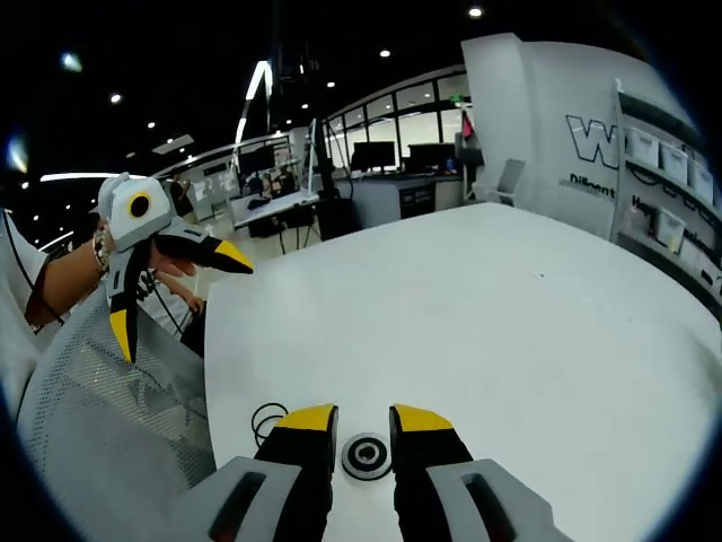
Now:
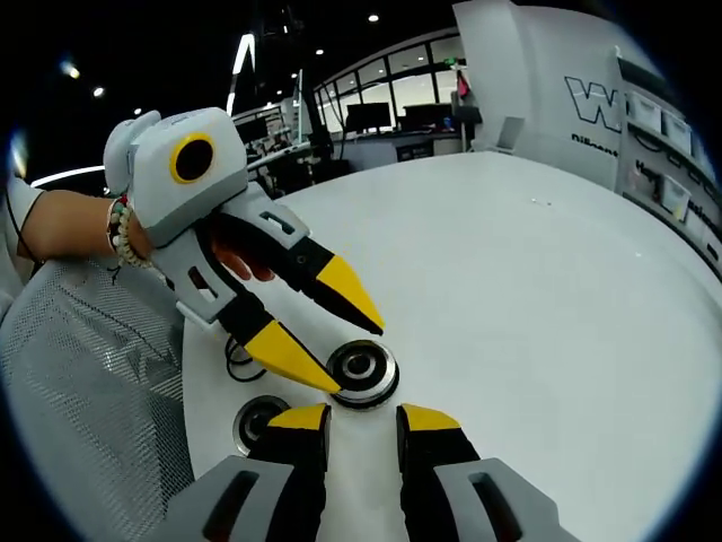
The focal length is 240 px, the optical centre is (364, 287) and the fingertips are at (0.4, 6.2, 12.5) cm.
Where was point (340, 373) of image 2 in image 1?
[352, 458]
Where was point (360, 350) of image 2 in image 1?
[368, 442]
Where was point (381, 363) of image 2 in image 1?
[383, 452]
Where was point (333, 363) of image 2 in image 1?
[348, 449]
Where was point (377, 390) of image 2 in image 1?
[379, 471]
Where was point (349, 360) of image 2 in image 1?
[360, 449]
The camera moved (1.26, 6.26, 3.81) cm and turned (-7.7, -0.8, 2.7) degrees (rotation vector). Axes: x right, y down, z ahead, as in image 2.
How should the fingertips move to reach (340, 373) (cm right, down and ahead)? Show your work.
Same point in image 1: (352, 458)
Lens distortion: too large to triangulate
Depth by eye ≈ 13.1 cm
Right of the camera ≈ -1.4 cm
Down from the camera ≈ 4.9 cm
Offset = (right, down, depth) − fingertips = (-1.4, 4.9, 13.1) − (0.4, 6.2, 12.5) = (-1.8, -1.3, 0.6) cm
Would the fingertips close on that exact spot? maybe
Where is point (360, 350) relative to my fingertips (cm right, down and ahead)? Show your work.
Same point in image 1: (368, 442)
Lens distortion: too large to triangulate
Depth by eye ≈ 14.1 cm
Right of the camera = (x − centre x) × depth / focal length = (360 − 364) × 14.1 / 240 = -0.2 cm
Down from the camera = (y − centre y) × depth / focal length = (350 − 287) × 14.1 / 240 = 3.7 cm
Offset = (right, down, depth) − fingertips = (-0.2, 3.7, 14.1) − (0.4, 6.2, 12.5) = (-0.6, -2.5, 1.6) cm
Would the fingertips close on that exact spot? no
